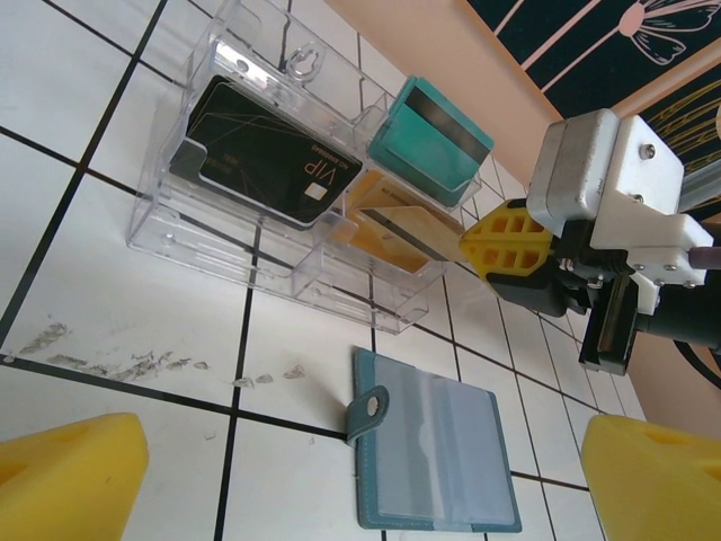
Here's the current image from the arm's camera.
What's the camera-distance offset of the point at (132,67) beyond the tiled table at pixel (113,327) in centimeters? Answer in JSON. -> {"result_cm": 7.5}
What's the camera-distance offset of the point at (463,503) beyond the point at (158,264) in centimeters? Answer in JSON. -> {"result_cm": 6.6}
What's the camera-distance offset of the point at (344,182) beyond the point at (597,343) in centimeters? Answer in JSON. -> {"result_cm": 4.3}
